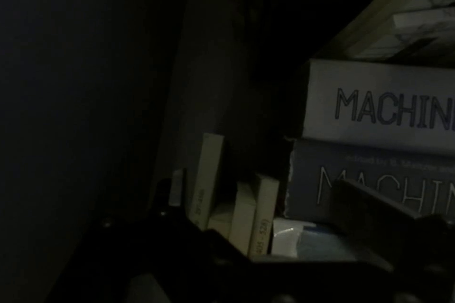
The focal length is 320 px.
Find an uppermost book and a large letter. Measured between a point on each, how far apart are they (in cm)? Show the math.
Uppermost book: pixel (391, 106), depth ≈ 15.3 cm
Large letter: pixel (353, 98), depth ≈ 15.5 cm
Gap in the image plane ≈ 1.7 cm
Depth gap = 15.5 - 15.3 = 0.2 cm
Distance = sqrt(gap in the image plane^2 + depth gap^2) = sqrt(1.7^2 + 0.2^2) = 1.7 cm
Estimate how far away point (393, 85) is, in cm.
15.4
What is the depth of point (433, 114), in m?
0.151
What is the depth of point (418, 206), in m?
0.146
